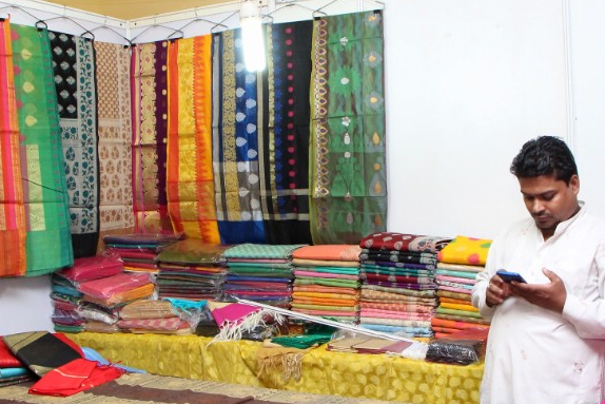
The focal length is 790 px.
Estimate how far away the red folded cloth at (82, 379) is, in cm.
277.3
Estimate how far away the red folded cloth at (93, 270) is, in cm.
424.2
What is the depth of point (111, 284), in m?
4.129
